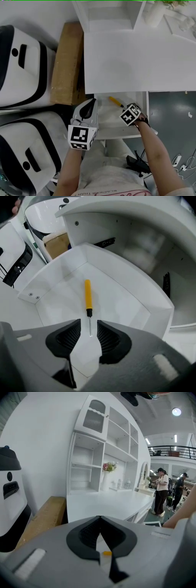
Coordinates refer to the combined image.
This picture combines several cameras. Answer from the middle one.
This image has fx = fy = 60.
measured depth of point (130, 260) - 0.45 m
real distance point (88, 248) to point (136, 302) - 0.24 m
sensor-to-screwdriver at (87, 296) distance - 0.16 m
distance from camera to point (140, 308) - 0.17 m
line length the screwdriver at (87, 296) to point (140, 308) - 0.17 m
point (61, 250) z-depth - 0.21 m
depth to point (56, 282) - 0.17 m
point (88, 248) z-depth - 0.16 m
